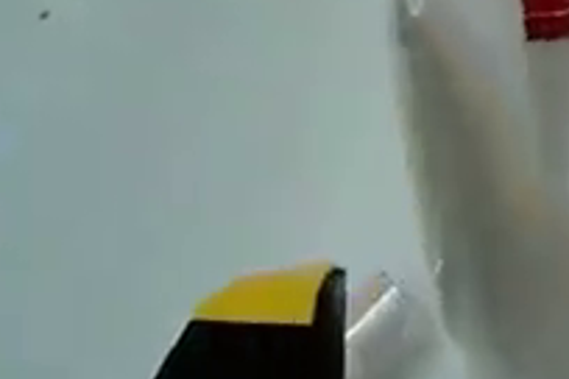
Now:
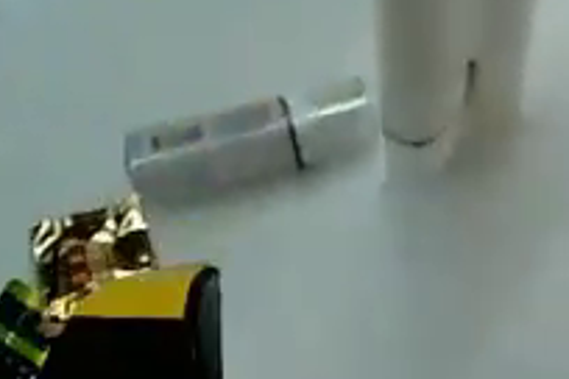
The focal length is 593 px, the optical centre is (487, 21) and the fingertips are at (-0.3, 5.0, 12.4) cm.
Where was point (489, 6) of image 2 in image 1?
[543, 119]
